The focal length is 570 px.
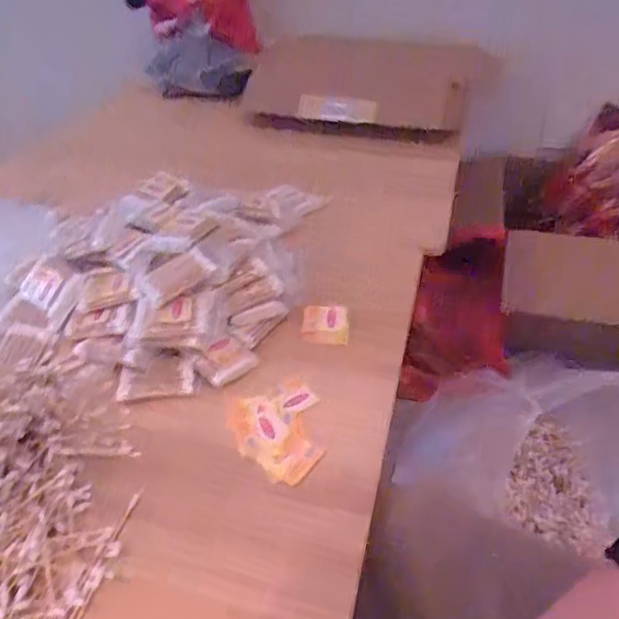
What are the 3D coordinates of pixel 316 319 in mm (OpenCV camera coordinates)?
(8, 11, 623)

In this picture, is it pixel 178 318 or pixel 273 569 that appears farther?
pixel 178 318

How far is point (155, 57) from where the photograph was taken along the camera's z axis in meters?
1.250

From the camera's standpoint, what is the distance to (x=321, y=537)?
44.8 centimetres

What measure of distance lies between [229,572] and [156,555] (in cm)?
6.0

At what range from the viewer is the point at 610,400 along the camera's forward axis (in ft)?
2.903

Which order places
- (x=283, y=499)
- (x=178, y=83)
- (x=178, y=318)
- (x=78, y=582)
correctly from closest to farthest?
(x=78, y=582) → (x=283, y=499) → (x=178, y=318) → (x=178, y=83)

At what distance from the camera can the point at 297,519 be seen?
462mm

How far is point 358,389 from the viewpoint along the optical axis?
0.584 meters

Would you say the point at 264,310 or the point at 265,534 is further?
the point at 264,310

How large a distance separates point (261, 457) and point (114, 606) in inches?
6.26

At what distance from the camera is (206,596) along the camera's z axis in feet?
1.376

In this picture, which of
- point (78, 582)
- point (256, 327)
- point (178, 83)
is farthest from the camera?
point (178, 83)

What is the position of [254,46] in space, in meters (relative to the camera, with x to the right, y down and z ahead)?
(-0.099, -0.470, 1.022)

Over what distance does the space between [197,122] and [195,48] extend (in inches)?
8.05

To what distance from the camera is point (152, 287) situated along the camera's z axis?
55.5cm

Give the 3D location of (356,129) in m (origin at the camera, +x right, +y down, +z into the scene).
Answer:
(0.084, -0.320, 1.018)

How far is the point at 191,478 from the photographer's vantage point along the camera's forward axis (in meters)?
0.497

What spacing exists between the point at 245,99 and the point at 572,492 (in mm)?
949

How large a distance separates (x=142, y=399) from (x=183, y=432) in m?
0.060

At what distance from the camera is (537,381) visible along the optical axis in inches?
34.51

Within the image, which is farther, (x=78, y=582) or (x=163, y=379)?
(x=163, y=379)

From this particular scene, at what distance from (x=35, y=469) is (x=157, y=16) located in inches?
40.88
